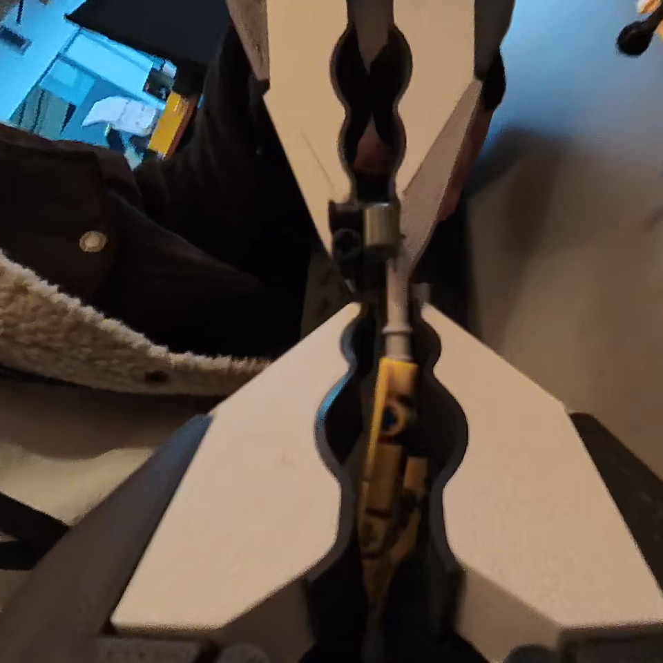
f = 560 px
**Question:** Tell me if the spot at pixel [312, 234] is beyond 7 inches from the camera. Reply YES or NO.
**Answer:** YES

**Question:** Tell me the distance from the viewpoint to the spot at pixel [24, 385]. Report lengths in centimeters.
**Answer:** 31.9 centimeters

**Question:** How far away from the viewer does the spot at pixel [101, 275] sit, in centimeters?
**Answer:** 33.4 centimeters

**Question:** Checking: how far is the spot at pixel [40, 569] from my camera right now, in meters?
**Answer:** 0.073 meters

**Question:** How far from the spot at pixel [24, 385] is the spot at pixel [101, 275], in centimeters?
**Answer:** 7.1 centimeters

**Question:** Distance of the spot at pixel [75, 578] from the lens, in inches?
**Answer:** 2.8 inches

